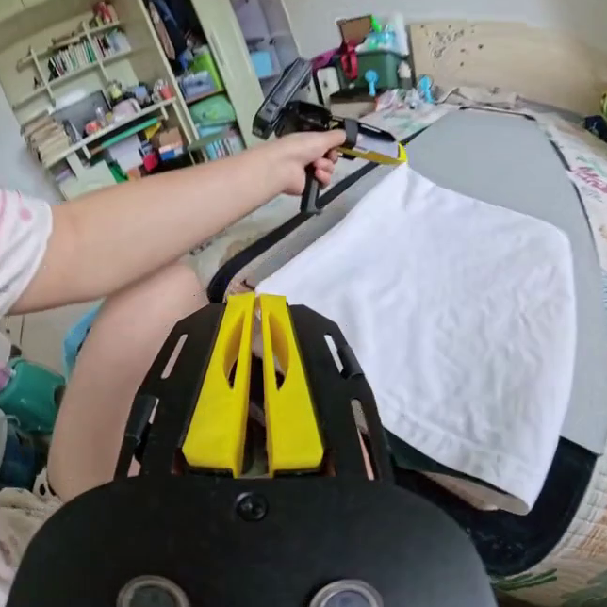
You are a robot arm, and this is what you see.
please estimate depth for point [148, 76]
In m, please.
2.690 m

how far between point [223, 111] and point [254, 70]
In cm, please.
92.9 cm

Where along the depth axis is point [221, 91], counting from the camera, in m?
3.320 m

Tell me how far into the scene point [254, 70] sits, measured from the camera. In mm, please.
3352 mm

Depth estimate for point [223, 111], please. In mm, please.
3506 mm

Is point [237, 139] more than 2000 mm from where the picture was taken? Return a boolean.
true

